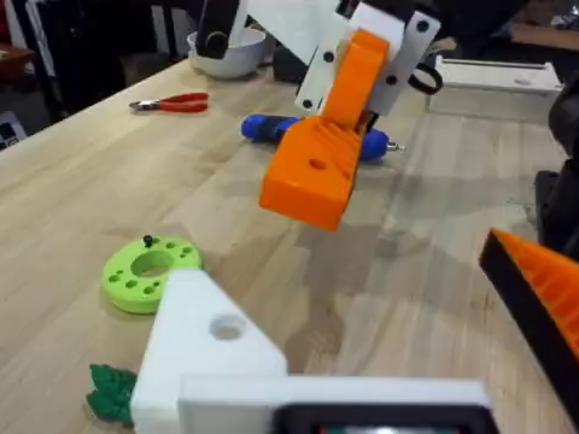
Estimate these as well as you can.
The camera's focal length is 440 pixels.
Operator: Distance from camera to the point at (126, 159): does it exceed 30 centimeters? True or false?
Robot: True.
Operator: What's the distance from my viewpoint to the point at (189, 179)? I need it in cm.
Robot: Roughly 55.9 centimeters.
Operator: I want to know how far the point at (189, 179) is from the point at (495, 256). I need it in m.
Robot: 0.435 meters
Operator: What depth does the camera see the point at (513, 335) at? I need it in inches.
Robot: 14.2 inches.
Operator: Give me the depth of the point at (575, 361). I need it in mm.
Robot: 147 millimeters, roughly.
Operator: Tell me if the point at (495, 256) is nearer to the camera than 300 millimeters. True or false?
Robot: True.
